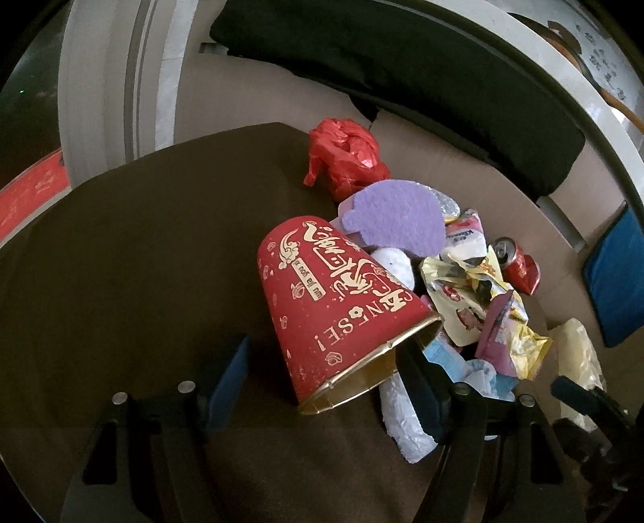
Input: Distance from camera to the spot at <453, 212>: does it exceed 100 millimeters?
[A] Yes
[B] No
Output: [A] Yes
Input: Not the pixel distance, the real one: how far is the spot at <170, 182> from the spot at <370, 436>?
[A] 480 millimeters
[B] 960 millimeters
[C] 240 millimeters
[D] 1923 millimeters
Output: [C] 240 millimeters
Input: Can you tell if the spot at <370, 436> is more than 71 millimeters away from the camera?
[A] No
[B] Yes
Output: [B] Yes
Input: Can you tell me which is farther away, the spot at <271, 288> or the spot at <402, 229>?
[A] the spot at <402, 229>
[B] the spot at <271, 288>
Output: [A] the spot at <402, 229>
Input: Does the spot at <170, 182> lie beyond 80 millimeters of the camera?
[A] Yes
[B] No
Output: [A] Yes
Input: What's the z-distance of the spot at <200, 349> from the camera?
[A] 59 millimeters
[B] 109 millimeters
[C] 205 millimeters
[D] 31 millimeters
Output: [B] 109 millimeters
